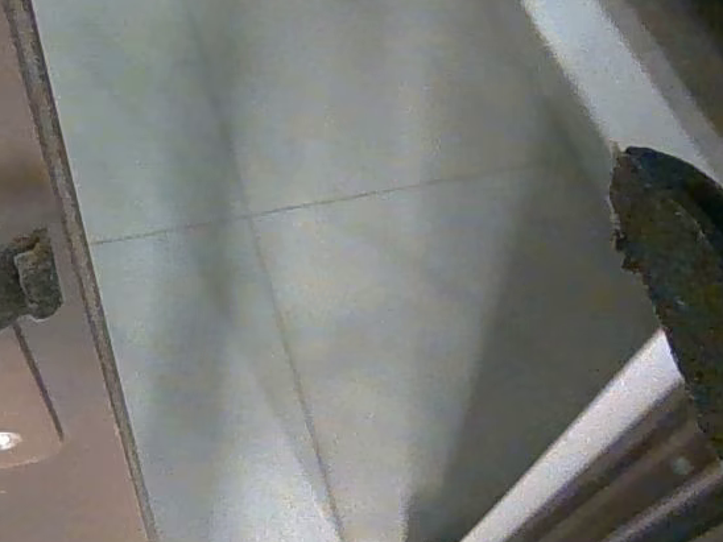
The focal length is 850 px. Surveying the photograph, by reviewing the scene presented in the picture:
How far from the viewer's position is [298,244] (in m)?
1.098

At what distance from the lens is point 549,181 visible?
1.188 metres

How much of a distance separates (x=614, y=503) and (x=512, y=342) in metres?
0.550

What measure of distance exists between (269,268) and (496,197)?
1.053 ft

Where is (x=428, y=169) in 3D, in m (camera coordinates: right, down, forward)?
(0.087, -0.138, 1.173)

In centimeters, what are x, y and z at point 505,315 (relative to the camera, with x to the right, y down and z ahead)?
(17.4, 5.3, 109.5)

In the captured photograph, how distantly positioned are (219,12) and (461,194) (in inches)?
17.77

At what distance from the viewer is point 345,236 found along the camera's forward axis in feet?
3.647

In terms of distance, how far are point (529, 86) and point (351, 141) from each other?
0.914 feet

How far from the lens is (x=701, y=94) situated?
965 millimetres

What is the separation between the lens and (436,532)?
97.6cm

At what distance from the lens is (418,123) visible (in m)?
1.203

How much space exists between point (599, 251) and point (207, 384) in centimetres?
53.0

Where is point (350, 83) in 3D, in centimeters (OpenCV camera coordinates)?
(-1.8, -26.8, 121.8)

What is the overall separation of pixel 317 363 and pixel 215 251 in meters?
0.192

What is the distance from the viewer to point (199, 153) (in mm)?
1133

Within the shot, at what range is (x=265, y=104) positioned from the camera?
3.881 ft

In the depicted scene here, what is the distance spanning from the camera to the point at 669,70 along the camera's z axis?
98.3 cm
